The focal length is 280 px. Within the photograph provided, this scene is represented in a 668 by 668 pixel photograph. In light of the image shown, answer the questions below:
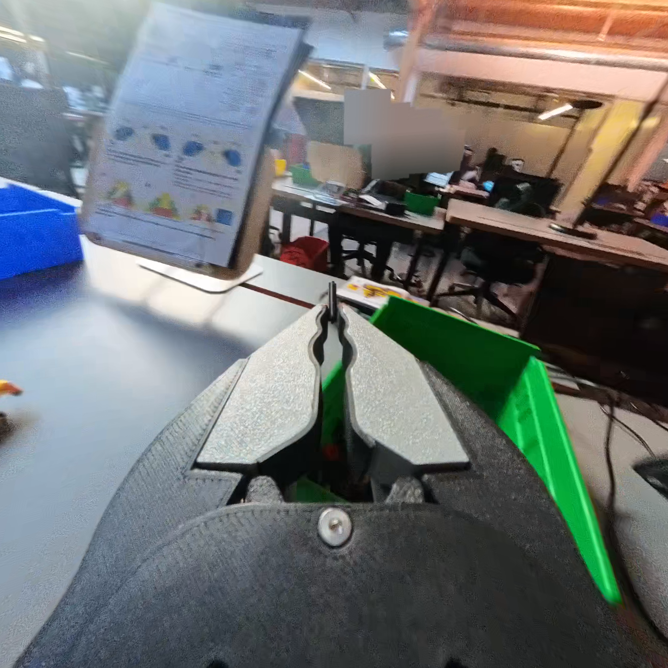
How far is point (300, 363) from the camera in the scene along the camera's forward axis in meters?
0.09

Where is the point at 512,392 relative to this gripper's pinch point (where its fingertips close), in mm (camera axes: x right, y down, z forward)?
(239, 93, 221)

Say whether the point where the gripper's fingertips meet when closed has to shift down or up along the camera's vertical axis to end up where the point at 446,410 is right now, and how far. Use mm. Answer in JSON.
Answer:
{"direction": "down", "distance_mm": 35}

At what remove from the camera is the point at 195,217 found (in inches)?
18.85

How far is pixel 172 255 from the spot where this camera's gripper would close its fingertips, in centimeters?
43.3

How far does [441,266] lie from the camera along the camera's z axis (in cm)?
195.8

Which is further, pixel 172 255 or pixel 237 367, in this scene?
pixel 172 255

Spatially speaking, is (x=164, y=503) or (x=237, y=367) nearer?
(x=164, y=503)

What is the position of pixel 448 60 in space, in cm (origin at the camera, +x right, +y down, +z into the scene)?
(195.7, -465.1, 477.0)

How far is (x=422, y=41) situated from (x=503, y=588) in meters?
6.68

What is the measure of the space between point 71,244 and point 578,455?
894mm

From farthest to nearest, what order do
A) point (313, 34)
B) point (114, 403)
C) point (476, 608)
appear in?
1. point (313, 34)
2. point (114, 403)
3. point (476, 608)

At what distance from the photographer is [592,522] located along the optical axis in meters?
0.19

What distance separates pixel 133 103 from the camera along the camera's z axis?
0.49m

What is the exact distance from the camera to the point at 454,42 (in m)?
4.54

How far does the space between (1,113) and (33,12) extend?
6581mm

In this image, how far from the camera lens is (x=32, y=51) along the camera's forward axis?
4819 millimetres

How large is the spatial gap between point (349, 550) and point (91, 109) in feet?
20.09

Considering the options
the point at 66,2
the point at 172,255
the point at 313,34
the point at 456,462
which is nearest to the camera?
the point at 456,462

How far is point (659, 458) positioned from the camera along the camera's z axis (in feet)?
1.10

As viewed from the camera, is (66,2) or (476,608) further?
(66,2)

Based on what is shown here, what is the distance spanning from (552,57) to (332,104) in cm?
557.4

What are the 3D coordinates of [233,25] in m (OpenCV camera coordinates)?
(-0.177, -0.544, 0.494)

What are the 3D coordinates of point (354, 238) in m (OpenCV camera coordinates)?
(0.174, -0.812, 2.392)

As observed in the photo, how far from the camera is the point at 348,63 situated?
4.91 meters

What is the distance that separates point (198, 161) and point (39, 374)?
0.39 meters

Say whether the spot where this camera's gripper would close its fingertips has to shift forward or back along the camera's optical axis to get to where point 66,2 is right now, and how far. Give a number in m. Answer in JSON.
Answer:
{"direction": "forward", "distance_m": 3.702}
